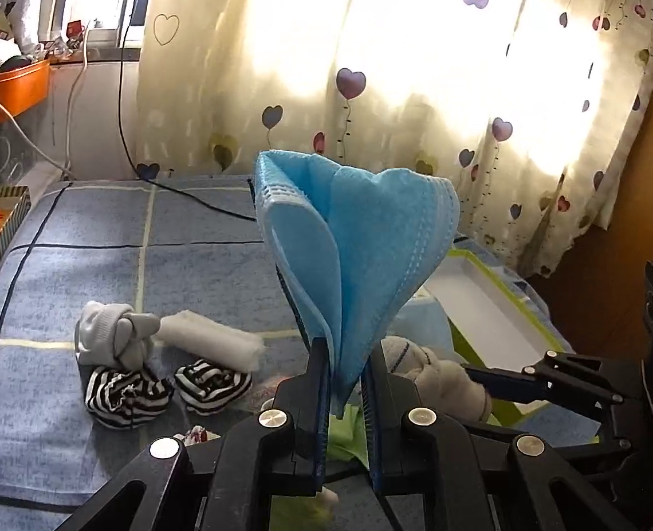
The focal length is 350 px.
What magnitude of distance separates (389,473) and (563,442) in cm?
38.3

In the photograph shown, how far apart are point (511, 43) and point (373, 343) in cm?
80.9

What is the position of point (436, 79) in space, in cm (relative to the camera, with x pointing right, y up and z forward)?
(23.8, 40.8, 67.2)

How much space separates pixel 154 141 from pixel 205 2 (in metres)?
0.256

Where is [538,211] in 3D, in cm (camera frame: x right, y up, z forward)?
(66.0, 16.6, 95.0)

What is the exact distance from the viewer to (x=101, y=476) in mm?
186

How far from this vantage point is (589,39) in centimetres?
58.9

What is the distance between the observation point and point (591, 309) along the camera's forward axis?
0.934 metres

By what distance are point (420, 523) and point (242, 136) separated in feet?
2.038

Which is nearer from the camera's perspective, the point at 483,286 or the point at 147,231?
the point at 147,231

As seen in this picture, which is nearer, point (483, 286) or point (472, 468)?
point (472, 468)

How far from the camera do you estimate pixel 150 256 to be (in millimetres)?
392

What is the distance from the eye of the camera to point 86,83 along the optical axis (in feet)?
1.597

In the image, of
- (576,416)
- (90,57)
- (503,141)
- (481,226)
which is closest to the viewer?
(576,416)

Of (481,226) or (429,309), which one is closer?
(429,309)

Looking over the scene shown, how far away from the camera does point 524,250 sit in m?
1.079

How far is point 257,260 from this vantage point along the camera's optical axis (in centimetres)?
44.1

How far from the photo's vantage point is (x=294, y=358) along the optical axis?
0.336m

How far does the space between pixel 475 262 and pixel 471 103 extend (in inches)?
16.49

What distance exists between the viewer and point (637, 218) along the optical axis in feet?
2.537

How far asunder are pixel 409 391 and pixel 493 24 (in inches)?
31.12

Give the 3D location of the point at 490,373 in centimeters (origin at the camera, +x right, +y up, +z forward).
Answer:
(9.7, -6.4, 18.6)

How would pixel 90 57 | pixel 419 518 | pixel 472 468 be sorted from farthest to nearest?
pixel 90 57
pixel 419 518
pixel 472 468
